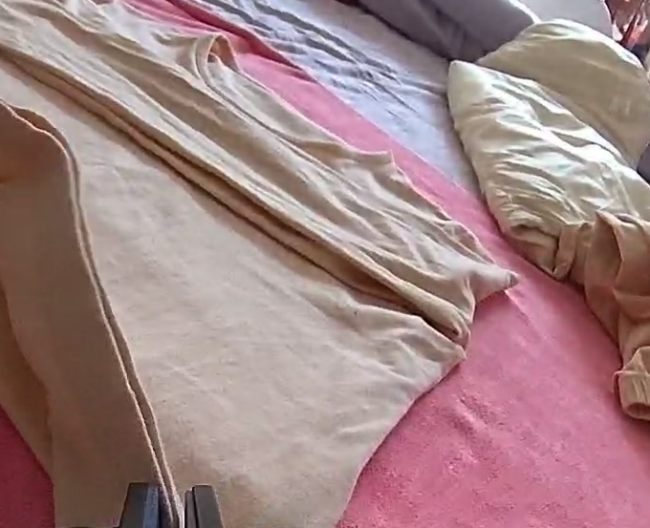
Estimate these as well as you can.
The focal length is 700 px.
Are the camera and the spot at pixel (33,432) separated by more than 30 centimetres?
No
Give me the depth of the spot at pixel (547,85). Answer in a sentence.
The camera is separated from the spot at pixel (547,85) by 101.0 centimetres.
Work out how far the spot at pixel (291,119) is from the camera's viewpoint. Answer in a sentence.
Looking through the camera, the spot at pixel (291,119) is about 53.4 centimetres away.
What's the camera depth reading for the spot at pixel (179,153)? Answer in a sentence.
In camera coordinates, the spot at pixel (179,153) has a depth of 38.2 centimetres.
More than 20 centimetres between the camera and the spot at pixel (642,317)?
Yes
